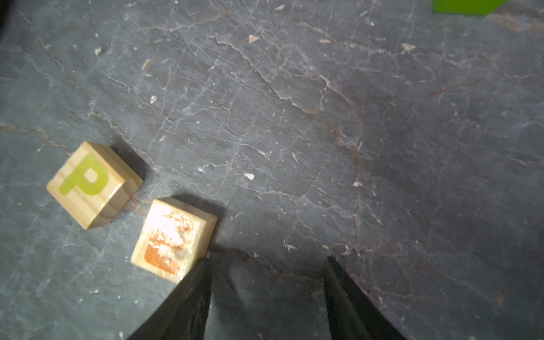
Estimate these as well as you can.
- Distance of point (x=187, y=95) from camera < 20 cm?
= Yes.
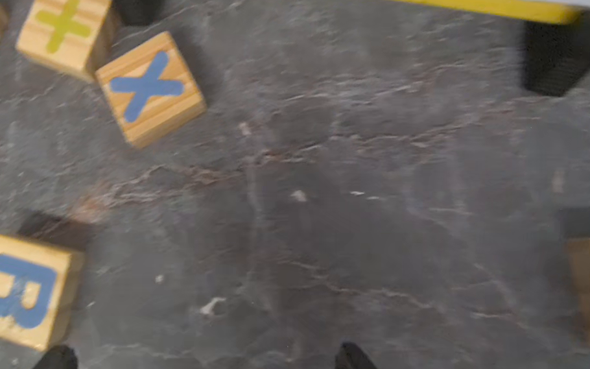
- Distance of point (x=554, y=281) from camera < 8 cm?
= No.
